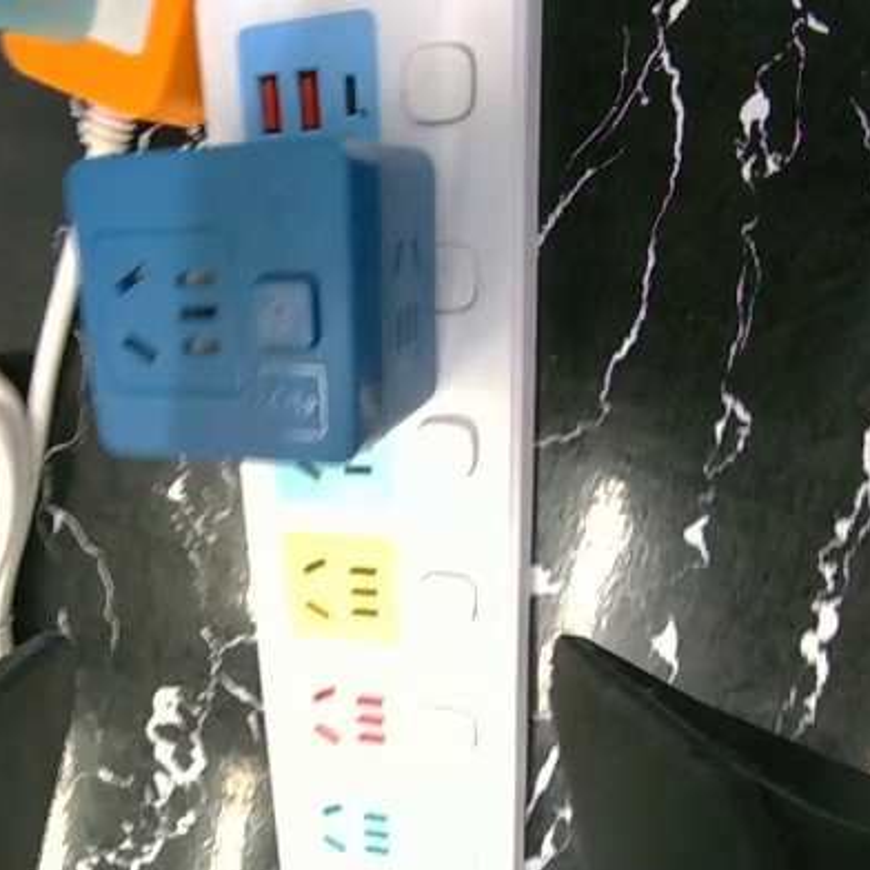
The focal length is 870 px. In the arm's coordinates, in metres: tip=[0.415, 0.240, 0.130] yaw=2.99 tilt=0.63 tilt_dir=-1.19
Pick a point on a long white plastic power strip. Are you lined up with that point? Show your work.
Long white plastic power strip: pixel (396, 709)
Spot straight below the gripper: (433, 509)
Offset right in the picture ≈ -0.010 m
Offset up in the picture ≈ -0.063 m
Picture right, in the arm's axes = (cos(yaw), sin(yaw)) = (cos(2.99), sin(2.99)) = (-0.989, 0.151)
Picture up, in the arm's axes = (-sin(yaw), cos(yaw)) = (-0.151, -0.989)
Move = offset right × picture right + offset up × picture up = -0.010 × (-0.989, 0.151) + (-0.063) × (-0.151, -0.989) = (0.019, 0.061) m
Goal = tip + move = (0.415, 0.240) + (0.019, 0.061) = (0.434, 0.301) m
Distance to move = √(0.019² + 0.061²) = 0.064 m
Lined up (within 0.02 m)? 0.064 ≥ 0.02, so no
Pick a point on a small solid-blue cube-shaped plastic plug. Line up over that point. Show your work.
Small solid-blue cube-shaped plastic plug: pixel (258, 276)
Spot straight below the gripper: (433, 509)
Offset right in the picture ≈ -0.019 m
Offset up in the picture ≈ 0.061 m
Picture right, in the arm's axes = (cos(yaw), sin(yaw)) = (cos(2.99), sin(2.99)) = (-0.989, 0.151)
Picture up, in the arm's axes = (-sin(yaw), cos(yaw)) = (-0.151, -0.989)
Move = offset right × picture right + offset up × picture up = -0.019 × (-0.989, 0.151) + 0.061 × (-0.151, -0.989) = (0.010, -0.063) m
Goal = tip + move = (0.415, 0.240) + (0.010, -0.063) = (0.425, 0.177) m
Distance to move = √(0.010² + (-0.063)²) = 0.064 m
Lined up already (within 0.02 m)? 0.064 ≥ 0.02, so no
